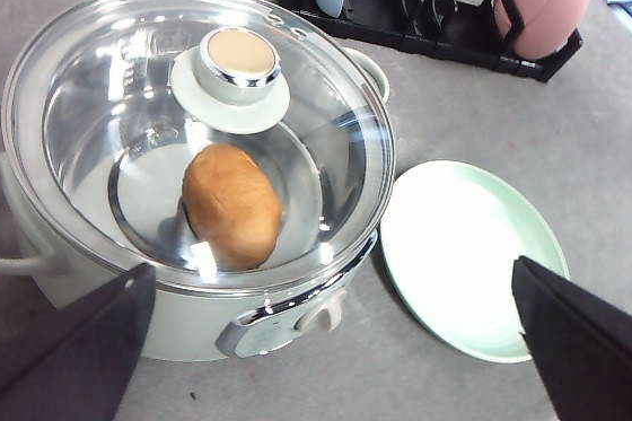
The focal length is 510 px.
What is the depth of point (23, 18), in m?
0.498
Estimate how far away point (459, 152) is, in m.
0.605
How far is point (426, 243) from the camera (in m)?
0.508
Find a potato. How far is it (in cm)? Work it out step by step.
Pixel: (233, 205)
Endpoints: (195, 156), (268, 255)
Span in the image = √((268 − 195)² + (255 − 156)²) = 123 px
True span ≈ 8.4 cm
Depth = focal length × true span ÷ span in the image = 510 × 8.4 ÷ 123 = 34.8 cm
